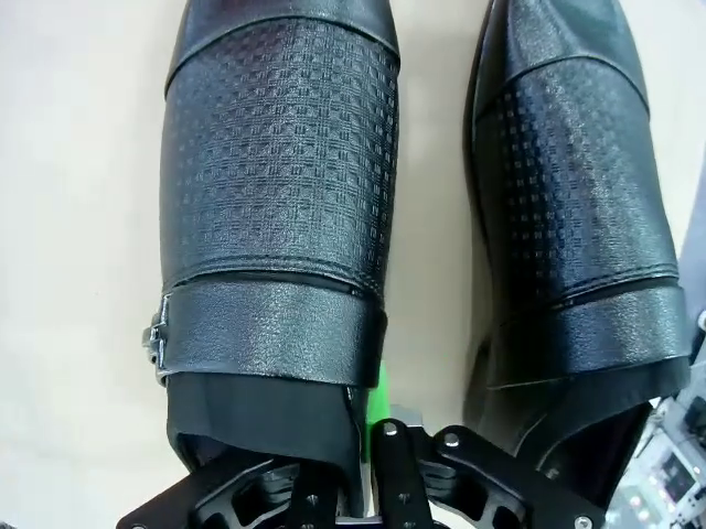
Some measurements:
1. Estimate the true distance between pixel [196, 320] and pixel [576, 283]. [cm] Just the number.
11.0
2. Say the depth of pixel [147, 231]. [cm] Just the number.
16.4
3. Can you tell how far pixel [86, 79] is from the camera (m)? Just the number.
0.135
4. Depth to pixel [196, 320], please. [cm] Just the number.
9.1
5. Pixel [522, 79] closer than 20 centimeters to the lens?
yes
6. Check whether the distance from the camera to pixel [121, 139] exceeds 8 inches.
no
